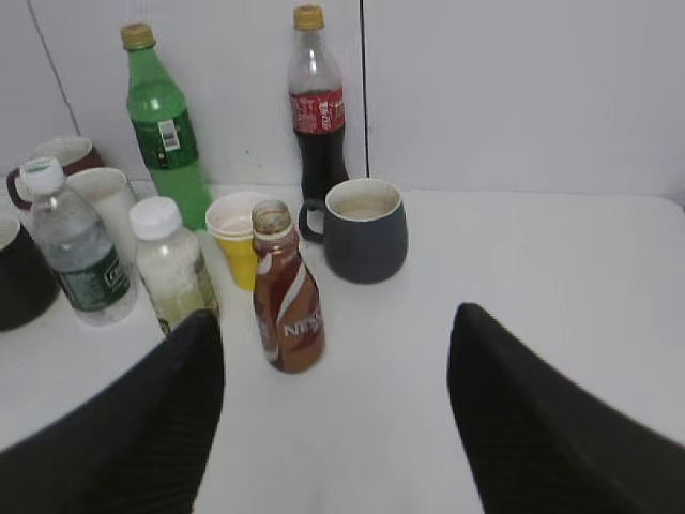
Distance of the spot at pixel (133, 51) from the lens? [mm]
Roughly 520 mm.
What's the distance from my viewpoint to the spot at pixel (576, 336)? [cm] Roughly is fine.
47 cm.
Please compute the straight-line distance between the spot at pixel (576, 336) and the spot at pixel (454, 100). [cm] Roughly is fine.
That's roughly 29 cm.
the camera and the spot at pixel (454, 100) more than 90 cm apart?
no
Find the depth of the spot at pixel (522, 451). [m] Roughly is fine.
Somewhere near 0.08 m.
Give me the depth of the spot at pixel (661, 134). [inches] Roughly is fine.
I'd estimate 23 in.
